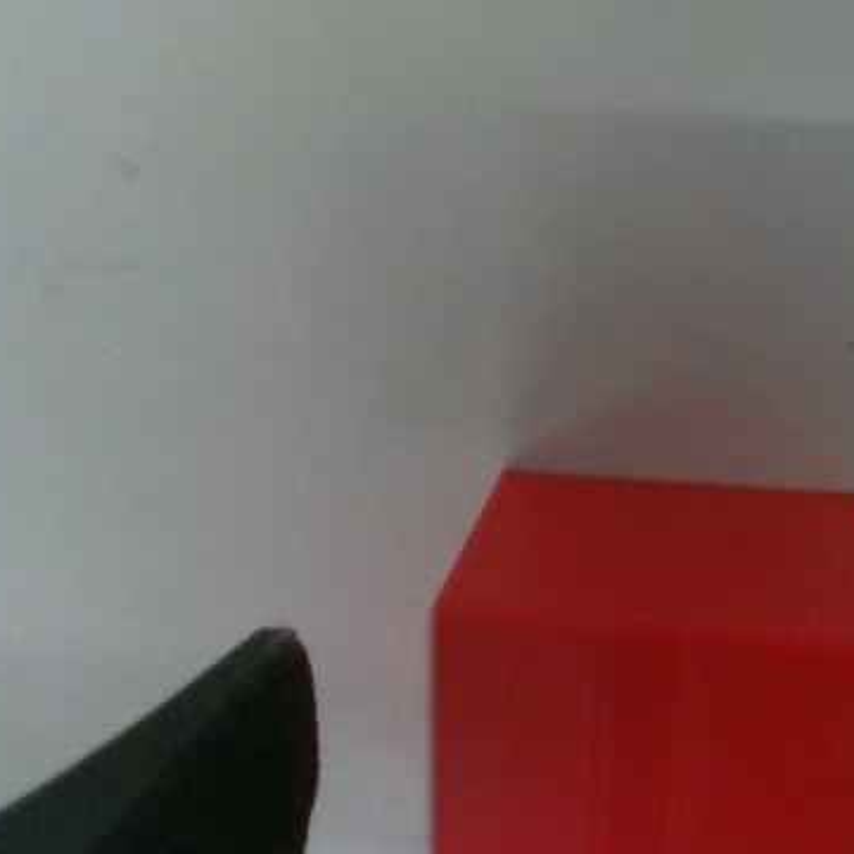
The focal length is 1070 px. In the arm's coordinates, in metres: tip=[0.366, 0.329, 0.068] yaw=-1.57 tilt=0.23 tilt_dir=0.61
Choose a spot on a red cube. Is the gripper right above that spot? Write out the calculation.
Red cube: at (684, 658)
Going straight down, the gripper lands at: (636, 714)
Error right in the image: about 0.005 m
Error up in the image: about 0.008 m
Image right, in the arm's axes = (cos(yaw), sin(yaw)) = (cos(-1.57), sin(-1.57)) = (0.001, -1.000)
Image up, in the arm's axes = (-sin(yaw), cos(yaw)) = (1.000, 0.001)
Move = error right * image right + error up * image up = 0.005 * (0.001, -1.000) + 0.008 * (1.000, 0.001) = (0.008, -0.005) m
Target = tip + move = (0.366, 0.329) + (0.008, -0.005) = (0.374, 0.324) m
Length of the move = sqrt(0.008^2 + (-0.005)^2) = 0.009 m
Lined up (within 0.02 m)? 0.009 < 0.02, so yes
